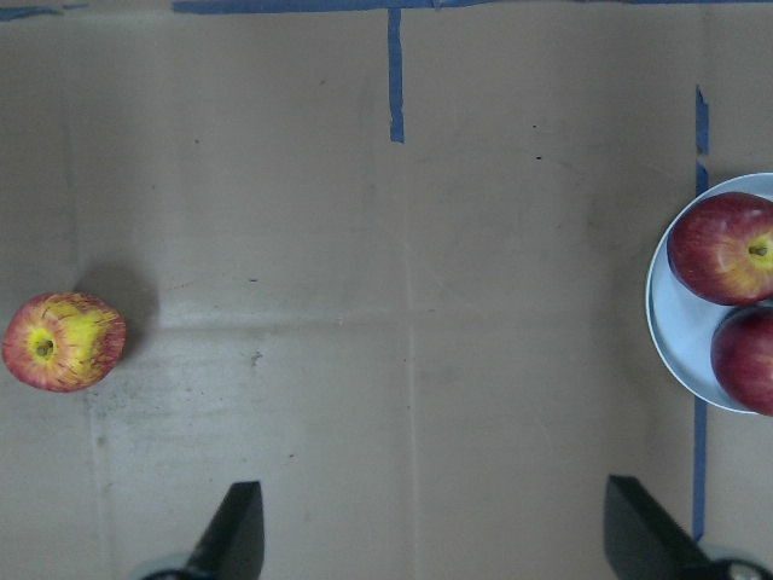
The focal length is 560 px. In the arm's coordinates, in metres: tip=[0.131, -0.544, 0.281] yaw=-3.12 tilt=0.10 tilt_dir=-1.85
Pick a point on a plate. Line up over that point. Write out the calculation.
Plate: at (683, 320)
Where the gripper would land: (397, 361)
Gap right in the image ≈ 0.222 m
Gap up in the image ≈ 0.027 m
Image right, in the arm's axes = (cos(yaw), sin(yaw)) = (cos(-3.12), sin(-3.12)) = (-1.000, -0.022)
Image up, in the arm's axes = (-sin(yaw), cos(yaw)) = (0.022, -1.000)
Move = gap right × image right + gap up × image up = 0.222 × (-1.000, -0.022) + 0.027 × (0.022, -1.000) = (-0.221, -0.032) m
New position = tip + move = (0.131, -0.544) + (-0.221, -0.032) = (-0.090, -0.576) m
Distance to move = √((-0.221)² + (-0.032)²) = 0.223 m
Lined up to begin with (within 0.02 m)? 0.223 ≥ 0.02, so no
